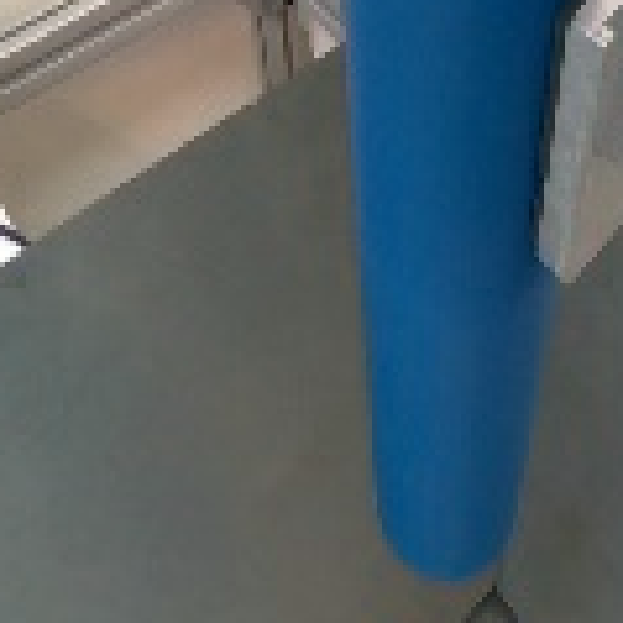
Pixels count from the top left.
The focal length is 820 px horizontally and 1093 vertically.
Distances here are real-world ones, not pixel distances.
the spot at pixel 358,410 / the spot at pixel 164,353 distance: 8.7 centimetres
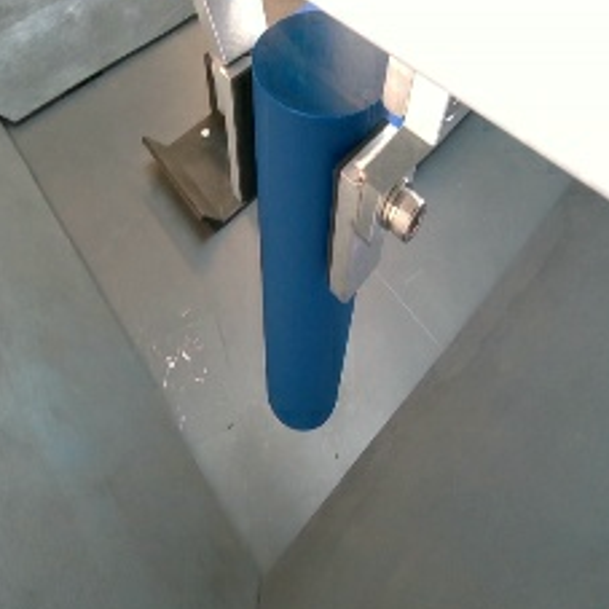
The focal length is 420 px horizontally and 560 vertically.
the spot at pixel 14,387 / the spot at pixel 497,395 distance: 38.8 centimetres
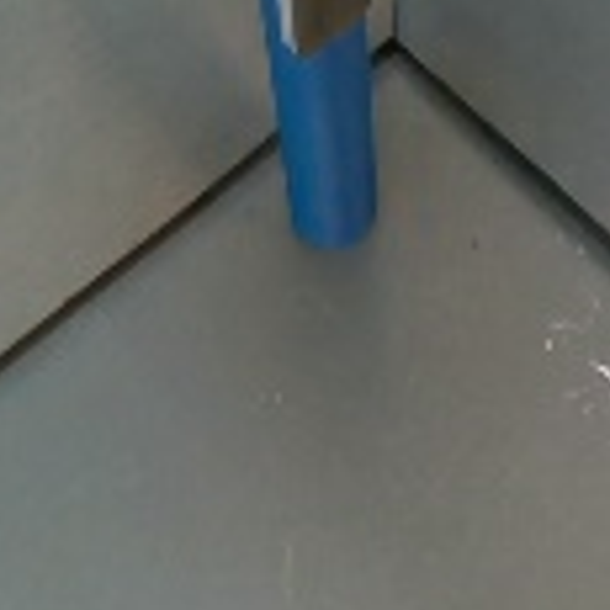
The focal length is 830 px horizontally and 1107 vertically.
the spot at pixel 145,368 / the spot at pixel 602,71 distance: 21.9 centimetres
